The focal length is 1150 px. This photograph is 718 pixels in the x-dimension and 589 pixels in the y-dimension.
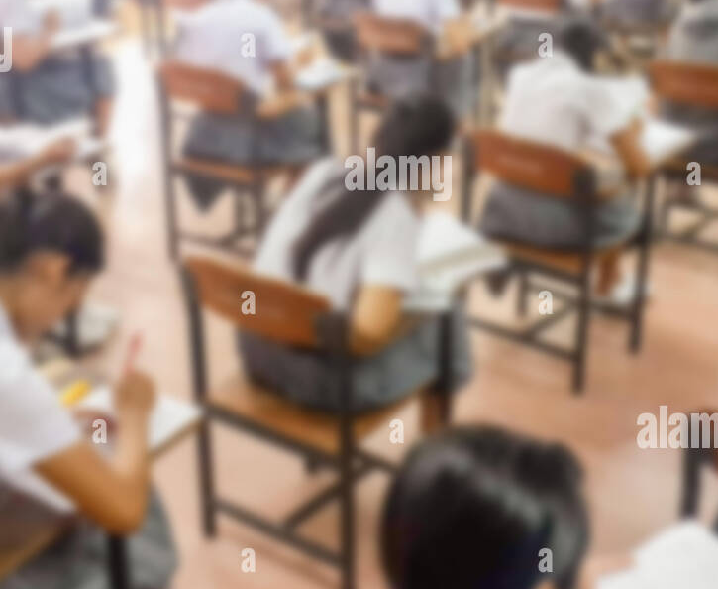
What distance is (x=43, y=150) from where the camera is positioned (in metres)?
3.55

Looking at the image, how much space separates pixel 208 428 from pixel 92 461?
100 cm

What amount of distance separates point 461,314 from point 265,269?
19.9 inches

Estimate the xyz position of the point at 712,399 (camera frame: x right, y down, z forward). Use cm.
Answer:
(110, 33, 356)

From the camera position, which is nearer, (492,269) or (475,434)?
(475,434)

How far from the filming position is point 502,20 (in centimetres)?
593

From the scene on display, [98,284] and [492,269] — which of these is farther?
[98,284]

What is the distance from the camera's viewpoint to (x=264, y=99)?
4.13 metres

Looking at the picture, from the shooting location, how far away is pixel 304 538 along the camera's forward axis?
2.80 m

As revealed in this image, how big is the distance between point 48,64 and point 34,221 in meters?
3.04

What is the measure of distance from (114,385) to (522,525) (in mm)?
1128

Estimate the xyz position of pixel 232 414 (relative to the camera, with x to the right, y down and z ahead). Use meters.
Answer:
(-0.29, 0.27, 2.63)

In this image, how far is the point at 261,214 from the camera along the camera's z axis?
171 inches

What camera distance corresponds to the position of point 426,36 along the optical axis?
4.87 meters

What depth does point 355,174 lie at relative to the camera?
2548 mm

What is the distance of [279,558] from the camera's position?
9.41ft

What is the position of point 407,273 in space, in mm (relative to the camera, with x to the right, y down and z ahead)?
(106, -47, 2494)

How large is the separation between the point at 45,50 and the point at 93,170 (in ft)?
3.03

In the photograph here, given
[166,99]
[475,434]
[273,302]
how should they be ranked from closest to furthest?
[475,434] < [273,302] < [166,99]

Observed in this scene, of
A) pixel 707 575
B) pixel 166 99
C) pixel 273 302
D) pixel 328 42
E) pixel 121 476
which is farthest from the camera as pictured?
pixel 328 42

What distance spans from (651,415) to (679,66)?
1355mm

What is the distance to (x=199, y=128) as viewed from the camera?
4234 millimetres

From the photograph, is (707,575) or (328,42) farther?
(328,42)
